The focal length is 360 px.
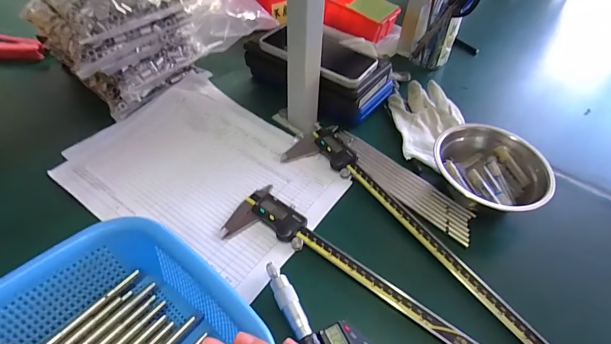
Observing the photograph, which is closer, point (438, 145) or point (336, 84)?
point (438, 145)

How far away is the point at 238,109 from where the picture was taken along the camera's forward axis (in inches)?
19.76

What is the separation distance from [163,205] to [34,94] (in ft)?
1.21

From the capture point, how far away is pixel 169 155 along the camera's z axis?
0.45 metres

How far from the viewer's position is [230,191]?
417 millimetres

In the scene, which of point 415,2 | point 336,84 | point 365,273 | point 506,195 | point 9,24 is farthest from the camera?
point 9,24

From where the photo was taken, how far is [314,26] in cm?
38.4

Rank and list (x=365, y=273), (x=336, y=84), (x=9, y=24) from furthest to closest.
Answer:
(x=9, y=24) → (x=336, y=84) → (x=365, y=273)

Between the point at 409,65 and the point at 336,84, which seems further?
the point at 409,65

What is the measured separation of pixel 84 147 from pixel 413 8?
0.53 metres

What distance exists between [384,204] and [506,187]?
0.463 feet

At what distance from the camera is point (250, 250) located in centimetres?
37.0

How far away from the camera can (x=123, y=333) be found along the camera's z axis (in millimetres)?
302

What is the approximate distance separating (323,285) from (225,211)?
0.13m

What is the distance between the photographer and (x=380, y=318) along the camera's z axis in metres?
0.33

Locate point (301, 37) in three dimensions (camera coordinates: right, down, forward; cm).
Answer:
(-0.4, -14.8, 38.8)

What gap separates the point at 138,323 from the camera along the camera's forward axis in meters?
0.31

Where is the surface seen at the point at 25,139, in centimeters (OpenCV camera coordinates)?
(-43.3, -5.1, 56.4)

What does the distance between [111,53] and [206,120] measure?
13.8 cm

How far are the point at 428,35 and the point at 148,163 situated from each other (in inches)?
18.45

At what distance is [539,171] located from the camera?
0.39 m

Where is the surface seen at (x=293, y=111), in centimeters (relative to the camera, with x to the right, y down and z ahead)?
(-1.6, -8.0, 47.1)

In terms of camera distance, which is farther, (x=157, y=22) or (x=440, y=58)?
(x=440, y=58)
